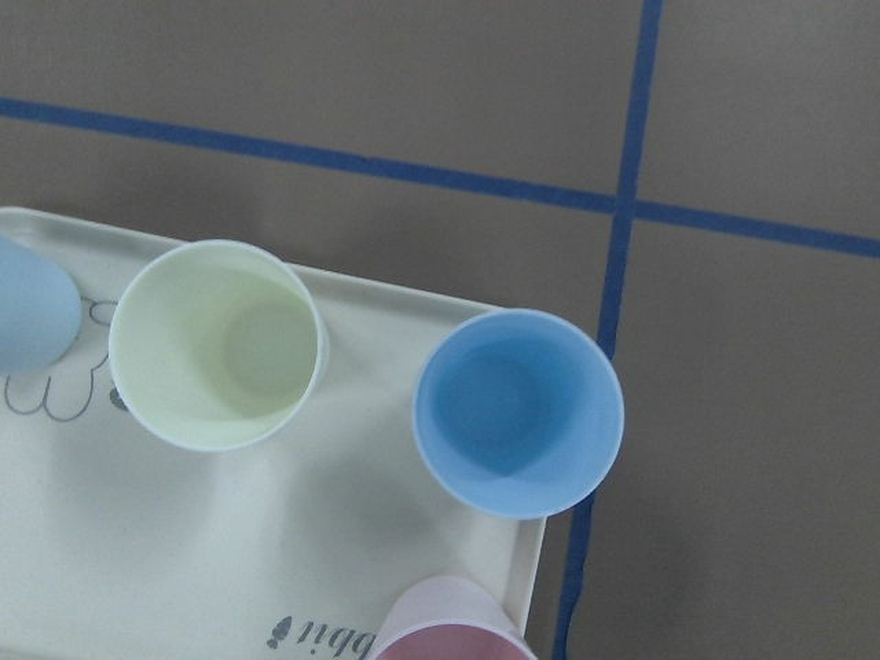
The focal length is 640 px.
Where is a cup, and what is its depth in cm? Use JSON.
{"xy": [517, 404], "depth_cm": 30.9}
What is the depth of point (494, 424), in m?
0.309
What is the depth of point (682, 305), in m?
0.320
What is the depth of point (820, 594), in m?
0.312
